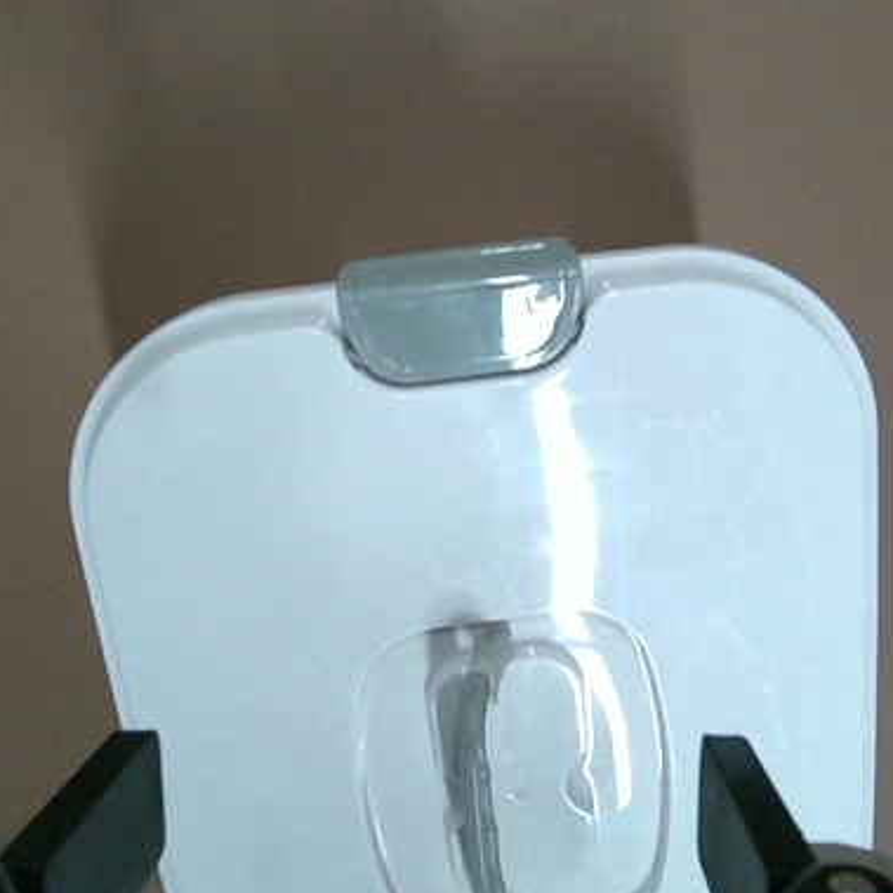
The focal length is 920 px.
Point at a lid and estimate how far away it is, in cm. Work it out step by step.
Pixel: (430, 630)
Endpoints: (97, 618), (875, 618)
Size in pixels = 875 − 97 = 778 px
Real size ≈ 23.7 cm
Distance from the camera = focal length × real size / size in pixels = 920 × 23.7 / 778 = 28.0 cm
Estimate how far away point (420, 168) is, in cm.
38.0
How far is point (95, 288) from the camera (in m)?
0.384
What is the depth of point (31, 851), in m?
0.116
